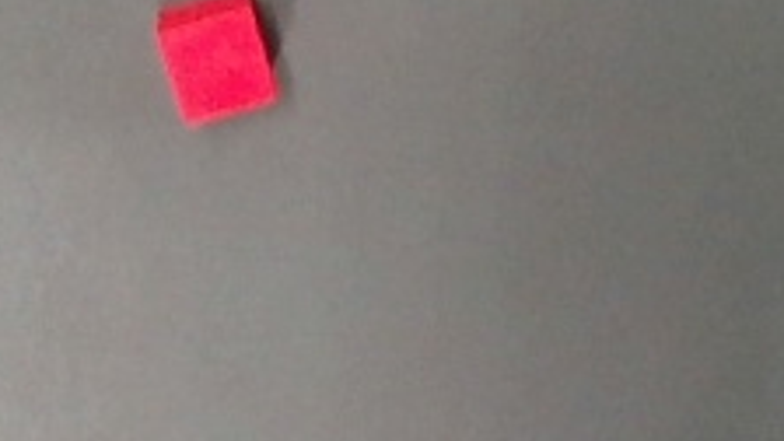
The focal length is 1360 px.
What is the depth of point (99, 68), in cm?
52.3
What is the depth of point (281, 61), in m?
0.526
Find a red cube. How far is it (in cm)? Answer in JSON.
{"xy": [208, 36], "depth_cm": 49.9}
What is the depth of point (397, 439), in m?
0.604
